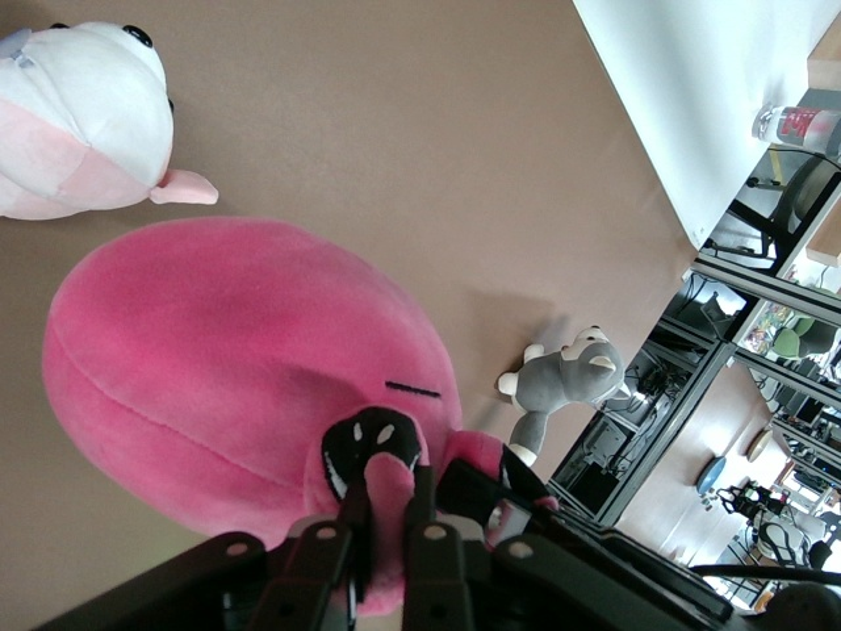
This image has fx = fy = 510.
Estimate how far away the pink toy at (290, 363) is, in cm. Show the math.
Physical span ≈ 12.2 cm
Endpoints: (184, 523), (359, 261)
Apparent span = √((359 - 184)² + (523 - 261)²) = 315 px
Depth = focal length × physical span / apparent span = 510 × 12.2 / 315 = 19.8 cm
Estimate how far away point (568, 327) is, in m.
0.974
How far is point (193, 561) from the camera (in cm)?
10.5
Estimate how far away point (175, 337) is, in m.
0.181
